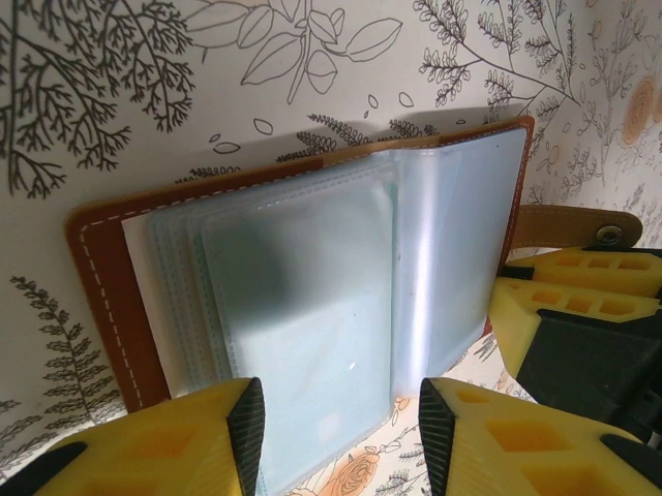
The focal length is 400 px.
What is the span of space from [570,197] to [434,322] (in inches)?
5.04

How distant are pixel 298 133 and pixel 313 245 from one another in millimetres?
28

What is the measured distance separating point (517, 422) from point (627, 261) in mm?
131

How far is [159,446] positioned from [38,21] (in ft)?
0.243

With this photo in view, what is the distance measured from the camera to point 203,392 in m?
0.082

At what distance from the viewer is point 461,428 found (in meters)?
0.066

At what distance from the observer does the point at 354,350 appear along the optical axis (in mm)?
122

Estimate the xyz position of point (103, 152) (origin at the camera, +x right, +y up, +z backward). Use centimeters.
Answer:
(-4.4, 1.8, -7.6)

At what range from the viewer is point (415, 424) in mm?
192

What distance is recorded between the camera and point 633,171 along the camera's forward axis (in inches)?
10.41

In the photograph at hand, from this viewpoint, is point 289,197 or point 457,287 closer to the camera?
point 289,197

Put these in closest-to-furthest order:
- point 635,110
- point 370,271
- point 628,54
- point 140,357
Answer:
1. point 140,357
2. point 370,271
3. point 628,54
4. point 635,110

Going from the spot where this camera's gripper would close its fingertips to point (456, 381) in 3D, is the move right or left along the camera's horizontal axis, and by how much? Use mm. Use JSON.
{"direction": "right", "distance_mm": 25}

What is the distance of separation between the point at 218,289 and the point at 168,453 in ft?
0.113

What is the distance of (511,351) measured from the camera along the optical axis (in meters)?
0.162

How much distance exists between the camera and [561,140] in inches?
7.40

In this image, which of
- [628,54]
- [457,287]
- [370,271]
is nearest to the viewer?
[370,271]

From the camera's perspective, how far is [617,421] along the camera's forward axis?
0.469 feet

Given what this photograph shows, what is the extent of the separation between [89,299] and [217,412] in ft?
0.120

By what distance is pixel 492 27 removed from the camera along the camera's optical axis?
13.2cm

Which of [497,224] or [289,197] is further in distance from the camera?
[497,224]

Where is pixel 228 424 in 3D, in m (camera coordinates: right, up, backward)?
(-0.019, -0.031, -0.070)

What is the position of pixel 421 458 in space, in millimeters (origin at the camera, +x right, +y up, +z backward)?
(45, -110, -209)

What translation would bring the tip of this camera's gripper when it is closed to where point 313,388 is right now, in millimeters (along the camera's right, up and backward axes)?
(-8, -5, -21)

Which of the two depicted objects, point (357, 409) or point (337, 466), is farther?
point (337, 466)

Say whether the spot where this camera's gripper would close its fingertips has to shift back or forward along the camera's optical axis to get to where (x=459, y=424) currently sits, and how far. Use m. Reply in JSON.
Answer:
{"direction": "back", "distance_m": 0.026}

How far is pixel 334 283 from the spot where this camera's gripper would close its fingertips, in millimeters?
29
